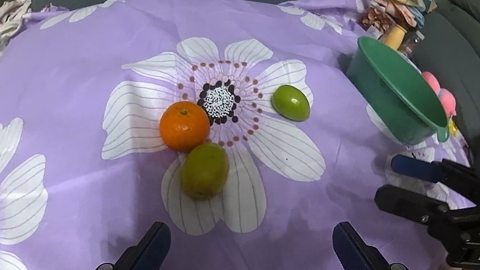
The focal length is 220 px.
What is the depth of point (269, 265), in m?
0.14
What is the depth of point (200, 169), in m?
0.14
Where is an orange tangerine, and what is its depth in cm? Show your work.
Pixel: (184, 125)
Edge pixels: (161, 140), (205, 112)
Apparent span = √((205 - 161)² + (140 - 112)²) = 52 px
Physical span ≈ 4.1 cm
Depth = focal length × physical span / apparent span = 220 × 4.1 / 52 = 17.3 cm
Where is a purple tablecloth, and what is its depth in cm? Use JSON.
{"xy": [77, 69], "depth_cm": 18.2}
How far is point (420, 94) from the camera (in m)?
0.32
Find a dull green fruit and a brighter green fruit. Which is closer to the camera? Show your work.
Dull green fruit: at (204, 170), depth ≈ 14.6 cm
Brighter green fruit: at (290, 103), depth ≈ 21.9 cm
Comparison: 14.6 < 21.9
Closer to the camera: dull green fruit
